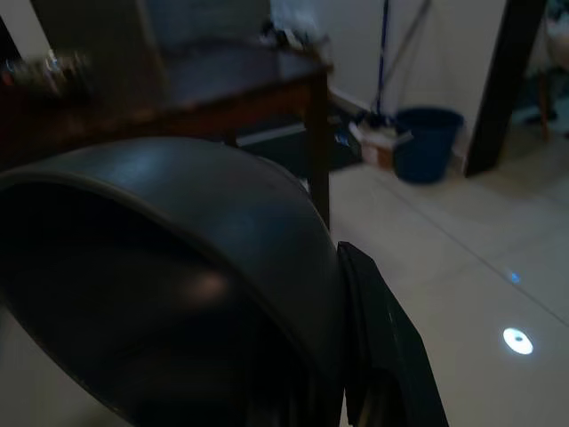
From the lens, the surface at (518, 294) is about 102.2 cm away.
In this image, the depth of the surface at (319, 100) is roughly 75.7 cm.
In the real scene, the surface at (319, 100) and the surface at (518, 294) are separated by 79.9 cm, point to point.
The distance between the lens and the surface at (553, 298) is 100.4 cm.
In this image, the depth of the surface at (182, 56) is roughly 96.6 cm.
